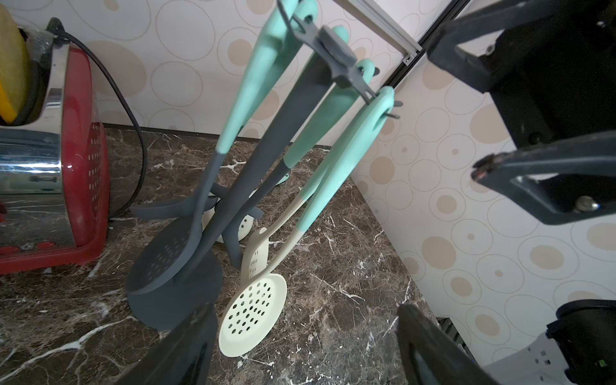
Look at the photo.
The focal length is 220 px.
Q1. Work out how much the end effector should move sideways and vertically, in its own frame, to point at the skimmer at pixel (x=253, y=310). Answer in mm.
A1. It's 71 millimeters to the left and 180 millimeters down in the gripper's frame.

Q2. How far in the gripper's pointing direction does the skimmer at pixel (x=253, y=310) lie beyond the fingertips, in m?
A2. The skimmer at pixel (x=253, y=310): 0.132 meters.

